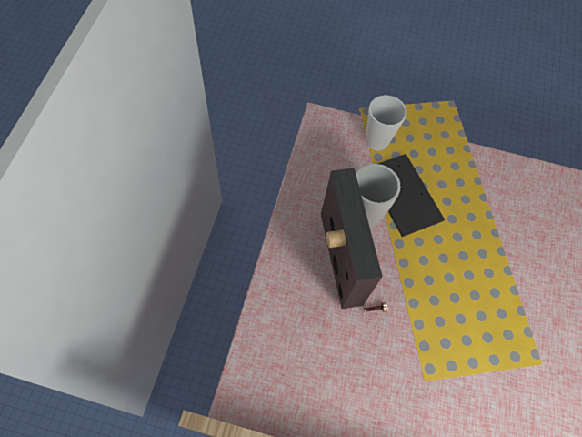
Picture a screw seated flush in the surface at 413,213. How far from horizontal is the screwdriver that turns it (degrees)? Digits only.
90

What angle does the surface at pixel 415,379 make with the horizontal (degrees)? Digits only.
0

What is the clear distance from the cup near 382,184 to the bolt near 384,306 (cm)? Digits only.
15.2

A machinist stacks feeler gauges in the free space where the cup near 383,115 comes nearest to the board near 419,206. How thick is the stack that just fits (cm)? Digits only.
3.0

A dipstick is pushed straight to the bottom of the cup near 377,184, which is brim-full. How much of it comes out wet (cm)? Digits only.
12.2

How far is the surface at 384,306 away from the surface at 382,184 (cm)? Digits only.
23.3

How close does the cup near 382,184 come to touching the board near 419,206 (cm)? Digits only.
1.5

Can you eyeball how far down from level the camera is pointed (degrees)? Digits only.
65

